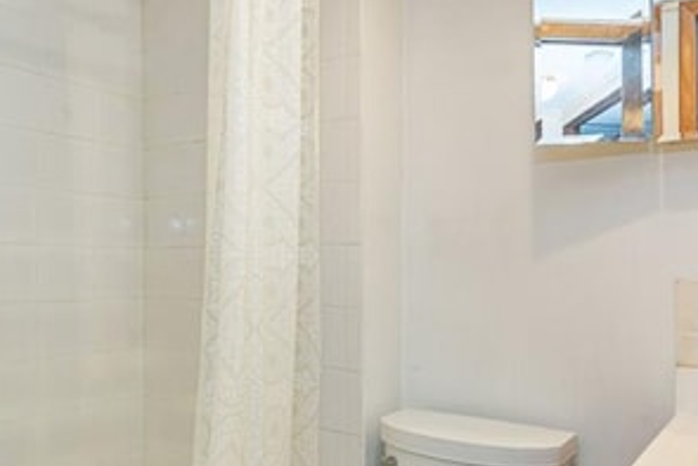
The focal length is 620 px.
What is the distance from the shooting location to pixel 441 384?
150cm

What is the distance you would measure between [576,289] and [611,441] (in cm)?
34

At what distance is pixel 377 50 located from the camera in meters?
1.57

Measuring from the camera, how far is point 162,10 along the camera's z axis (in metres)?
2.04

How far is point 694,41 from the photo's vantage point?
3.88 feet

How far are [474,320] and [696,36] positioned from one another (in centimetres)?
76

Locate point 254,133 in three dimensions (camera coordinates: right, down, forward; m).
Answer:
(-0.18, -0.19, 1.33)

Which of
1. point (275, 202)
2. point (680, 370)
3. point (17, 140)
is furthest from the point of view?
point (17, 140)

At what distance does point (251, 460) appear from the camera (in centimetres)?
128

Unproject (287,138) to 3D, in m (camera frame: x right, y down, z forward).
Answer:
(-0.12, -0.19, 1.39)

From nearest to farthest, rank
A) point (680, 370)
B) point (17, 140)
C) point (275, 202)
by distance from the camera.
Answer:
1. point (680, 370)
2. point (275, 202)
3. point (17, 140)

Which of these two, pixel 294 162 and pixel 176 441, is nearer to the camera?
pixel 294 162

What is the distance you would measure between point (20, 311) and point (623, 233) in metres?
1.54

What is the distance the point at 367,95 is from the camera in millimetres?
1534

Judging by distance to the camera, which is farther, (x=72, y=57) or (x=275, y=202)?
(x=72, y=57)

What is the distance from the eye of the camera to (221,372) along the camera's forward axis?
1.25m

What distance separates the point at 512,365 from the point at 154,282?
1.14m

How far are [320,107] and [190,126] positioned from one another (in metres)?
0.53

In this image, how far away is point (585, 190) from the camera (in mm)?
1324

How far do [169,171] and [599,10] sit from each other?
4.20ft

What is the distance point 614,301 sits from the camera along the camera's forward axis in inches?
49.7

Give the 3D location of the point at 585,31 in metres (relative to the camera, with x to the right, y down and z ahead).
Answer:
(0.50, -0.41, 1.29)
